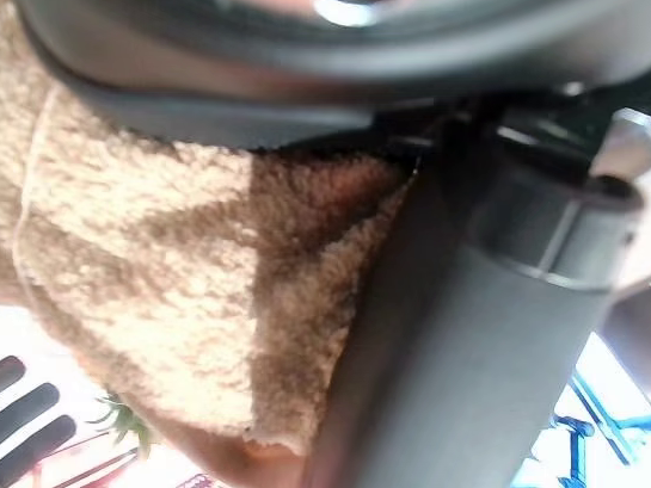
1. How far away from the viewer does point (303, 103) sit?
Roughly 2.2 inches from the viewpoint.
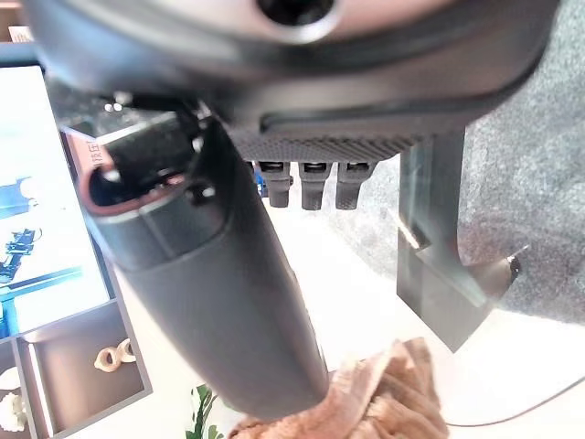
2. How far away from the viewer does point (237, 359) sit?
Roughly 3.0 inches from the viewpoint.
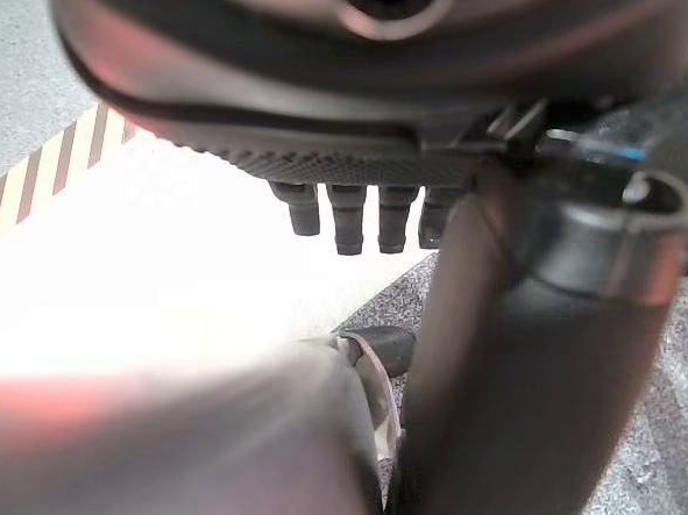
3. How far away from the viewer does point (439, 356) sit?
Roughly 2.8 inches from the viewpoint.
